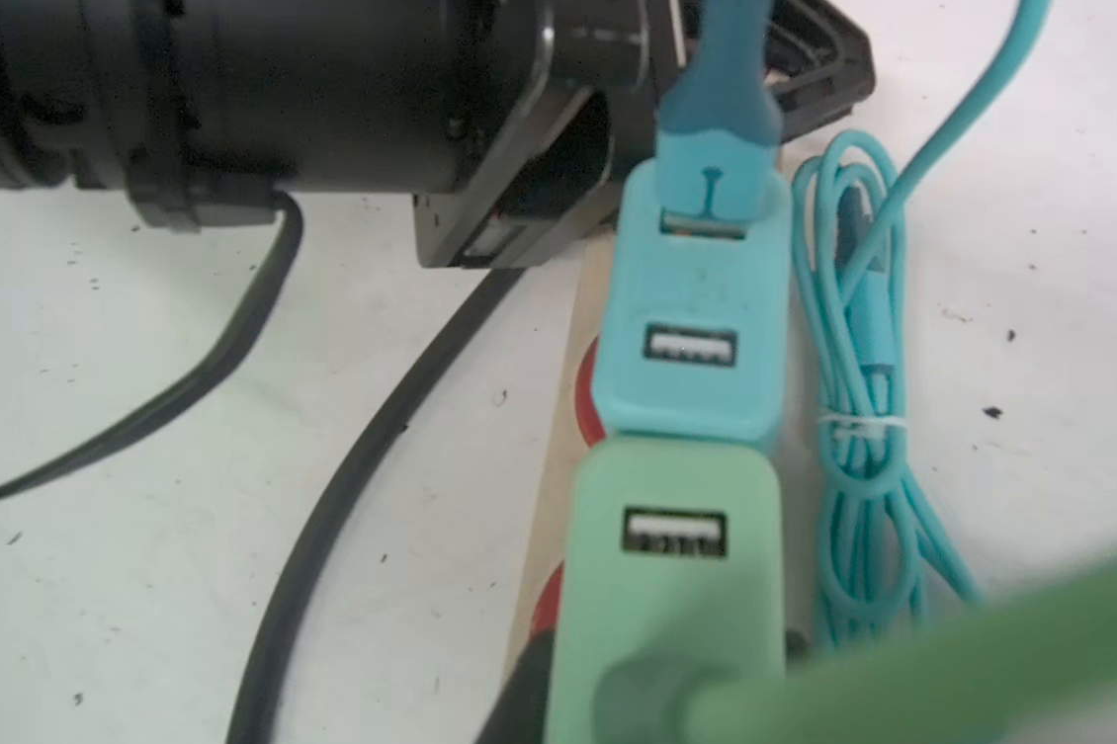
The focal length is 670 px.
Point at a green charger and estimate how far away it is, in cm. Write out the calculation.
Pixel: (674, 540)
Edges: (556, 643), (783, 650)
Size in the image = √((783 − 556)² + (650 − 643)²) = 227 px
Physical size ≈ 2.5 cm
Depth = focal length × physical size ÷ size in the image = 670 × 2.5 ÷ 227 = 7.4 cm
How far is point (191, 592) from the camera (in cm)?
16.0
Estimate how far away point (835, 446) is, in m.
0.15
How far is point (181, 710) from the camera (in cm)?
14.9
